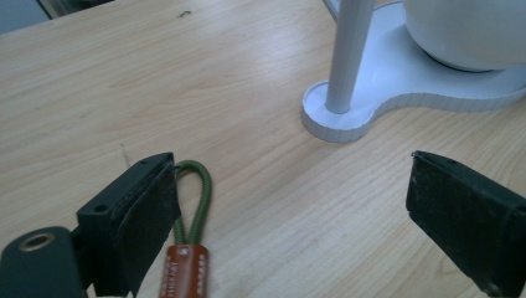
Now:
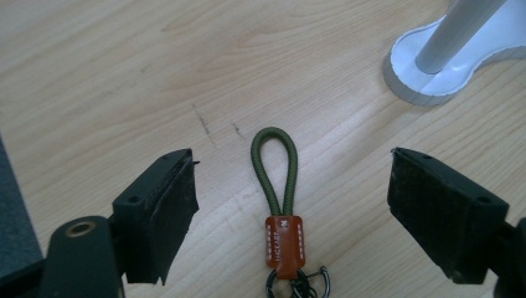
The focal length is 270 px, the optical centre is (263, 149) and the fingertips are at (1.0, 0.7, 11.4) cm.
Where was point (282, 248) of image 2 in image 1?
[177, 281]
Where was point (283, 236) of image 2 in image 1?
[181, 266]
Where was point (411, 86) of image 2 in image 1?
[320, 122]
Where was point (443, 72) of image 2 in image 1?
[349, 112]
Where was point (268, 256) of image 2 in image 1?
[162, 291]
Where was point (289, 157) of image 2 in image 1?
[203, 189]
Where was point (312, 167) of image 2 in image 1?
[226, 198]
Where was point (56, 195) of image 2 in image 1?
out of view
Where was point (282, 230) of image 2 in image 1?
[181, 259]
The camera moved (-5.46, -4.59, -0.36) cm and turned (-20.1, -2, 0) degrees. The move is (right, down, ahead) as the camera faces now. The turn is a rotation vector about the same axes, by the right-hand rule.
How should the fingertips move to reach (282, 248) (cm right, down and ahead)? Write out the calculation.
Match in image 1: (177, 281)
Lens distortion: small
Without the rotation = (177, 281) rotated by (20.1, 2, 0) degrees = (195, 176)
Shift in x = 195 - 282 = -87 px
Pixels from centre = 195 - 263 = -68 px
Depth = (focal length * move right - pixels from centre * move ahead) / shift = (270 * (-5.46) - (-68) * (-0.36)) / (-87) = (-1474.2 - 24.48) / (-87) = -1498.68 / (-87) = 17.2 cm
Right of the camera = (x - centre x) * depth / focal length = (282 - 263) * 17.2 / 270 = 1.2 cm
Down from the camera = (y - centre y) * depth / focal length = (248 - 149) * 17.2 / 270 = 6.3 cm
Offset = (right, down, depth) - fingertips = (1.2, 6.3, 17.2) - (1.0, 0.7, 11.4) = (0.2, 5.6, 5.8) cm
Between the fingers? no
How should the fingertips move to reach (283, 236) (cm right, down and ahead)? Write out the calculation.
Match in image 1: (181, 266)
Lens distortion: small
Without the rotation = (181, 266) rotated by (20.1, 2, 0) degrees = (197, 164)
Shift in x = 197 - 283 = -86 px
Pixels from centre = 197 - 263 = -66 px
Depth = (focal length * move right - pixels from centre * move ahead) / shift = (270 * (-5.46) - (-66) * (-0.36)) / (-86) = (-1474.2 - 23.76) / (-86) = -1497.96 / (-86) = 17.4 cm
Right of the camera = (x - centre x) * depth / focal length = (283 - 263) * 17.4 / 270 = 1.3 cm
Down from the camera = (y - centre y) * depth / focal length = (236 - 149) * 17.4 / 270 = 5.6 cm
Offset = (right, down, depth) - fingertips = (1.3, 5.6, 17.4) - (1.0, 0.7, 11.4) = (0.3, 4.9, 6.0) cm
Between the fingers? no
